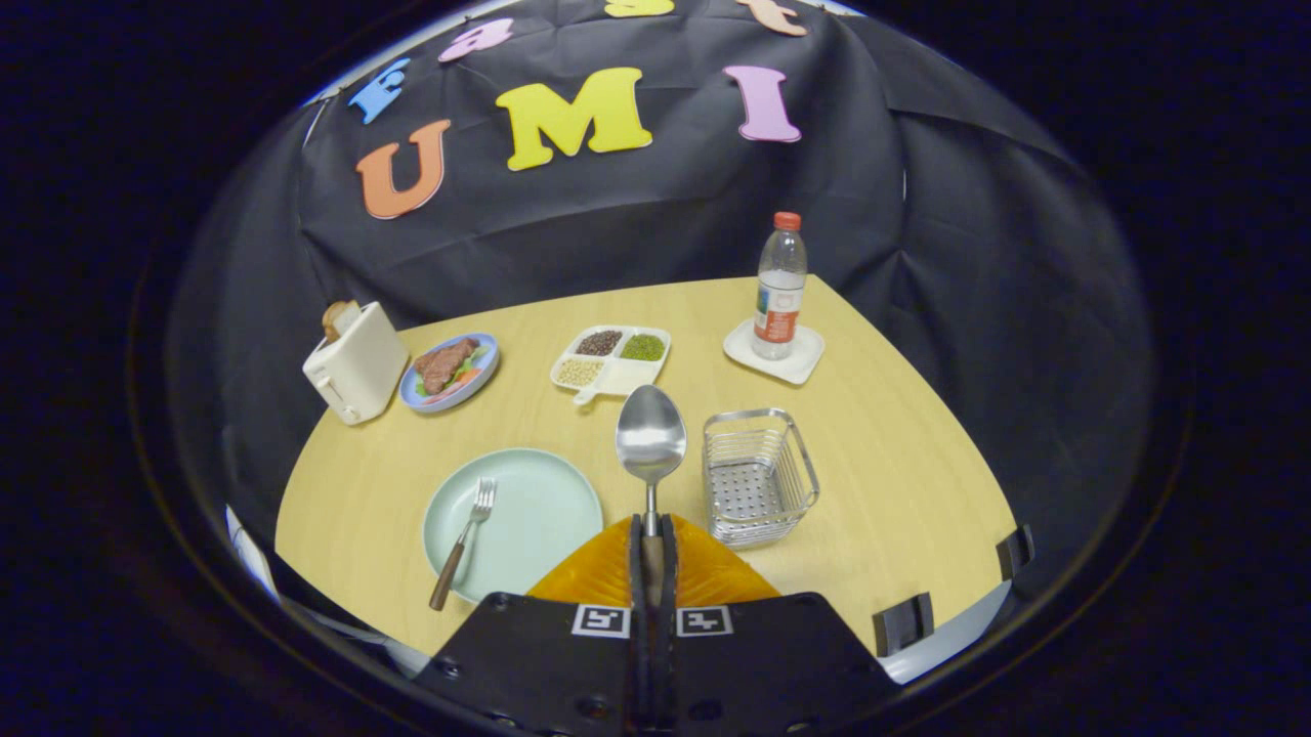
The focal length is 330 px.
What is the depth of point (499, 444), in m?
0.37
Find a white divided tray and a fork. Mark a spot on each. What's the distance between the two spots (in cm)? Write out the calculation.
White divided tray: at (611, 358), depth ≈ 46.8 cm
Fork: at (463, 544), depth ≈ 23.5 cm
Offset across the image ≈ 24.9 cm
Depth offset = 46.8 − 23.5 = 23.3 cm
Total distance = √(offset across the image² + depth offset²) = √(24.9² + 23.3²) = 34.1 cm
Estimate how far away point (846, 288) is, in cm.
86.1
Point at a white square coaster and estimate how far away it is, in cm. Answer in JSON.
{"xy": [798, 360], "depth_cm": 44.7}
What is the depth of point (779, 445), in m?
0.28
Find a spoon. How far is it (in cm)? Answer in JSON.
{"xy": [649, 442], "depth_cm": 16.8}
